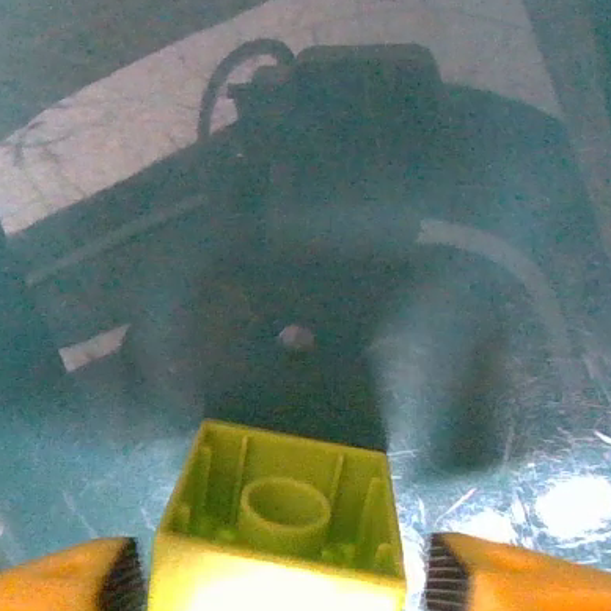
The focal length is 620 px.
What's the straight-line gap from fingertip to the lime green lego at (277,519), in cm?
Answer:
1.1 centimetres
